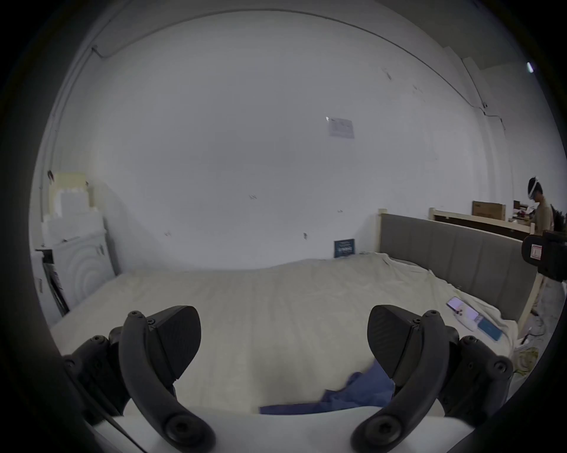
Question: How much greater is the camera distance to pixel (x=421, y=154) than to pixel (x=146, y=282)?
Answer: 43.3 cm.

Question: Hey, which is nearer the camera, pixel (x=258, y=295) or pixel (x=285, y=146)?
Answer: Pixel (x=258, y=295).

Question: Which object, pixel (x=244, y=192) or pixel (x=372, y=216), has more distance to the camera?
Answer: Pixel (x=372, y=216).

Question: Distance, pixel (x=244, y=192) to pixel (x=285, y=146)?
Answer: 41.7 cm.

